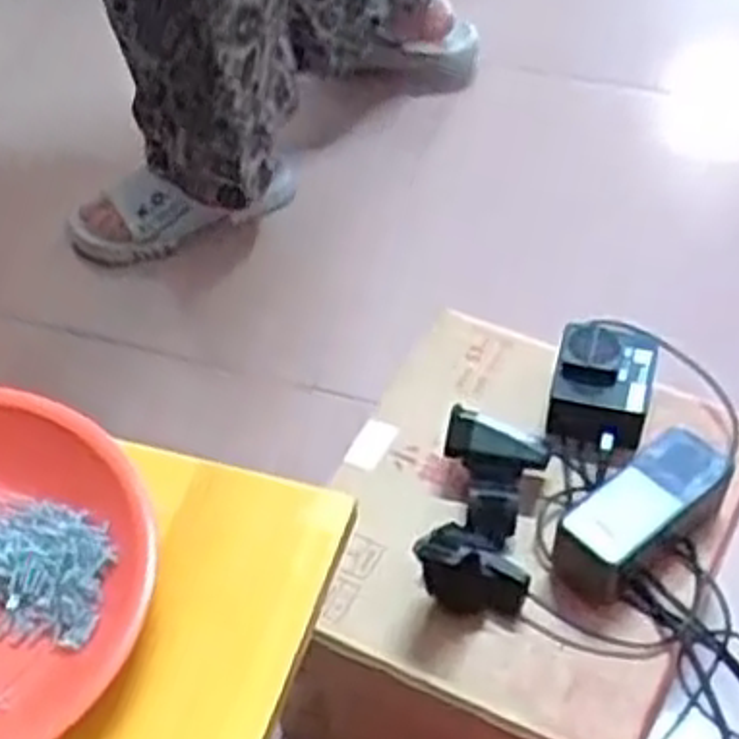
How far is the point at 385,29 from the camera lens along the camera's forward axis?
4.782 ft

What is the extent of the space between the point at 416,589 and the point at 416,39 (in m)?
0.904

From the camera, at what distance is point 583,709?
0.739 metres

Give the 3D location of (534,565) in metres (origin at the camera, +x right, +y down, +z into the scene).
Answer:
(0.115, 0.137, 0.799)

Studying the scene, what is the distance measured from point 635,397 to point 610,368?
0.094 feet

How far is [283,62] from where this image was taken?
1346 mm

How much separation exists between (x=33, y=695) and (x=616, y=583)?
44.2 cm

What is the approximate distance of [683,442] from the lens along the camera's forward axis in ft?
2.600

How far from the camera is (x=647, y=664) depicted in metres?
0.751

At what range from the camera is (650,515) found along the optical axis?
77.0 centimetres

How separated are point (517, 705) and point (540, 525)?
0.462ft

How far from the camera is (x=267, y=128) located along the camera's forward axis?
1.346m

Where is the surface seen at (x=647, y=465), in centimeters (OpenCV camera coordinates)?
(18.8, 6.6, 78.2)

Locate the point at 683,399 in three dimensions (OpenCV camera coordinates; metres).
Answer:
(0.241, 0.024, 0.891)

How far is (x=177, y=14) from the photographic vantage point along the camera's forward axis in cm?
112.8

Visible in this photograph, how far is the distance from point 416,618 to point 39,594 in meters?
0.347

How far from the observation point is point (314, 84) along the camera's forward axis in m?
1.398

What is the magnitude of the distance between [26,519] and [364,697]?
1.233ft
